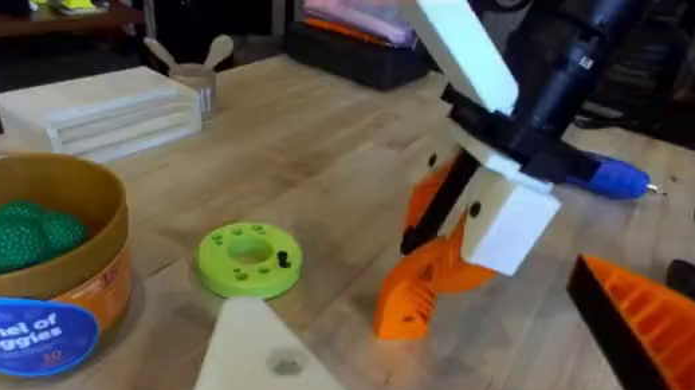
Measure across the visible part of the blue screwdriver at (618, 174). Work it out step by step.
Actual size ≈ 4.6 cm
Edge pixels: (611, 197), (623, 161)
Apparent size = √((623 − 611)² + (197 − 161)²) = 38 px
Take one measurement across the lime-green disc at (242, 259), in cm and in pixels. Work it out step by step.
Actual size ≈ 8.5 cm
Edge pixels: (197, 258), (301, 262)
Apparent size = √((301 − 197)² + (262 − 258)²) = 104 px
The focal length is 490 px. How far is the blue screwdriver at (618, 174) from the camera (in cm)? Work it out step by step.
Depth = focal length × actual size / apparent size = 490 × 4.6 / 38 = 59.3 cm
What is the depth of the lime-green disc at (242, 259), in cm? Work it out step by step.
Depth = focal length × actual size / apparent size = 490 × 8.5 / 104 = 40.0 cm
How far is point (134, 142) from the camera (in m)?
0.577
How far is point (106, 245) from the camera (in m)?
0.294
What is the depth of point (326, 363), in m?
0.356
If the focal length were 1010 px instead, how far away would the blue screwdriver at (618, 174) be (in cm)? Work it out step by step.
Depth = focal length × actual size / apparent size = 1010 × 4.6 / 38 = 122.3 cm
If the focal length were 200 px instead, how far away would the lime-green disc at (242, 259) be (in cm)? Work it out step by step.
Depth = focal length × actual size / apparent size = 200 × 8.5 / 104 = 16.3 cm
